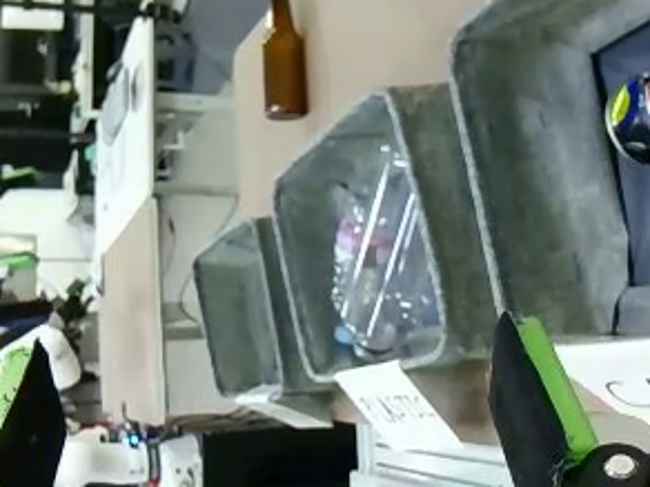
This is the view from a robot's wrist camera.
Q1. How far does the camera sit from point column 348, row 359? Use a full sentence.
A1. The distance from the camera to point column 348, row 359 comes out to 83.8 centimetres.

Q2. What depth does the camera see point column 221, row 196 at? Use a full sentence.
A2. The distance from the camera to point column 221, row 196 comes out to 294.9 centimetres.

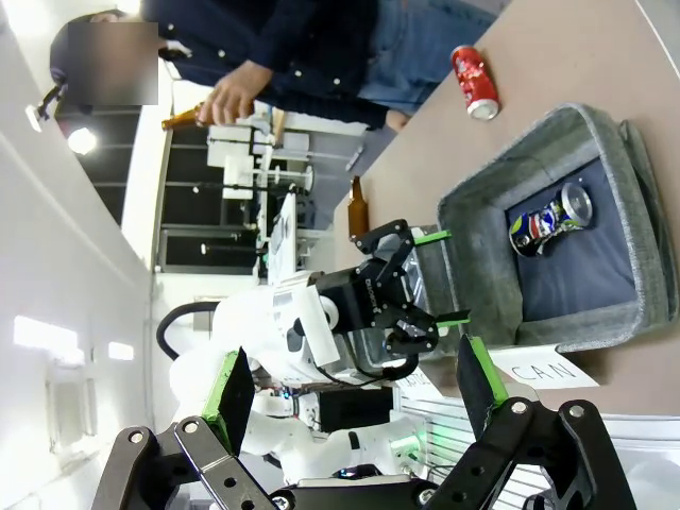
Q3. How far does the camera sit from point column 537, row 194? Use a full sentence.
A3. The distance from the camera to point column 537, row 194 comes out to 46.1 centimetres.

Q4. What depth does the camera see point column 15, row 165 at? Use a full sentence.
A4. The distance from the camera to point column 15, row 165 comes out to 168.1 centimetres.

